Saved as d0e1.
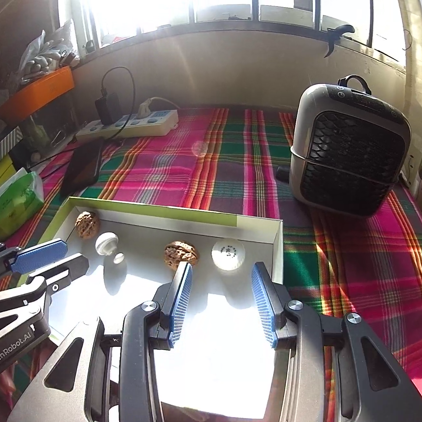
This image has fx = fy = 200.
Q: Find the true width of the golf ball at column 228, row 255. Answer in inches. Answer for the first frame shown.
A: 1.1 inches.
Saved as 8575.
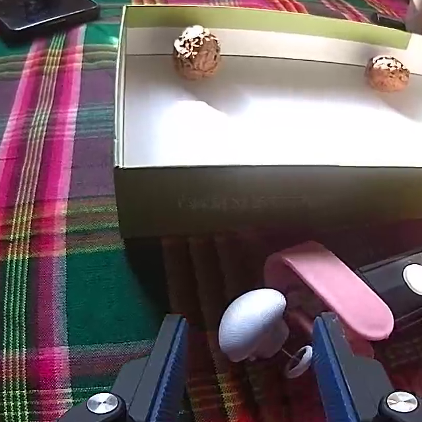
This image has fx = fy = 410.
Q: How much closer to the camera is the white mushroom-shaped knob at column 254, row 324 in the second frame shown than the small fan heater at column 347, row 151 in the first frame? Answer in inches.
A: 1.2 inches.
